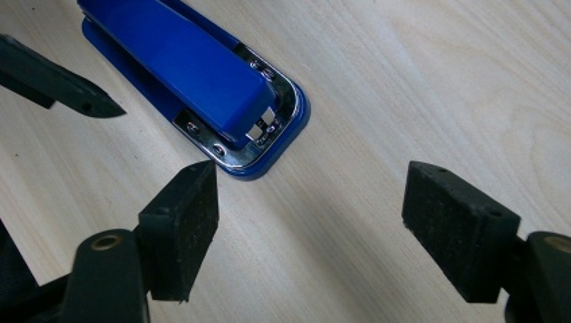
Could you estimate how far the point at column 217, row 263 is from the camera, in meters? Answer in a sentence.
=> The point at column 217, row 263 appears at a camera distance of 0.151 m.
Could you estimate how far the point at column 356, row 273 is from the camera, in meters? Answer in a sentence.
=> The point at column 356, row 273 appears at a camera distance of 0.143 m.
Could you estimate how far the stapler at pixel column 195, row 84 is from the camera, in meters? Answer in a sentence.
=> The stapler at pixel column 195, row 84 appears at a camera distance of 0.100 m.
Could you estimate how far the point at column 442, row 23 is from the camera, in meters? Answer in a sentence.
=> The point at column 442, row 23 appears at a camera distance of 0.152 m.
